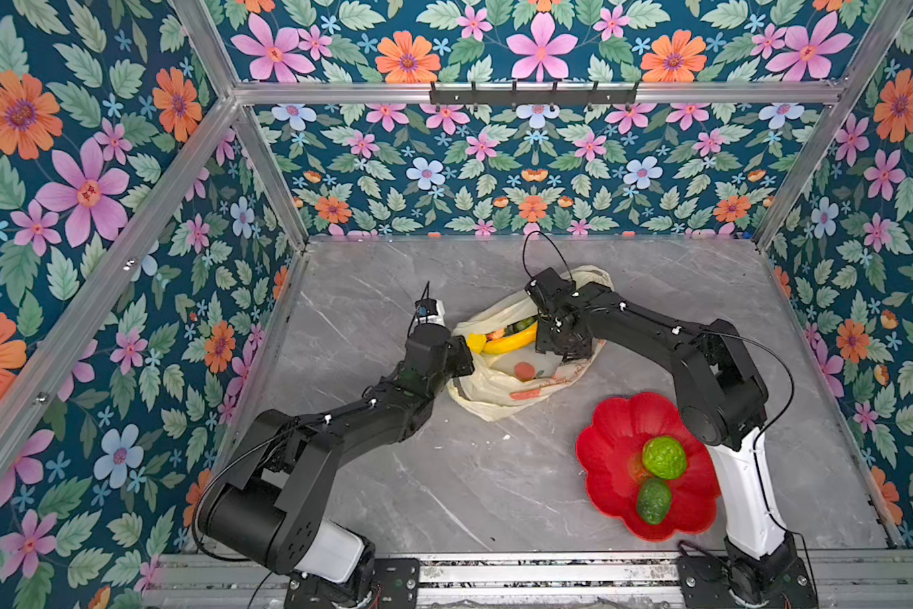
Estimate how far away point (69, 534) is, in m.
0.630
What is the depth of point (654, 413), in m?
0.908
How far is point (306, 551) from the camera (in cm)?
53.6
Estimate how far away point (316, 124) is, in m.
1.018
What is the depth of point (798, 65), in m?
0.924
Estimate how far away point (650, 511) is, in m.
0.780
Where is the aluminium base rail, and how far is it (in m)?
(615, 589), 0.755 m
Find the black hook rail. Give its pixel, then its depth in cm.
(596, 95), 93.6 cm
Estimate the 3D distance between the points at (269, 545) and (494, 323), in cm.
56.3
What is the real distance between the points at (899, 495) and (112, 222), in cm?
134.7
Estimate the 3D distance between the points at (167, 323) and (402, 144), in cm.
56.1
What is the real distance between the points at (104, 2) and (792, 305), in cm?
140.7
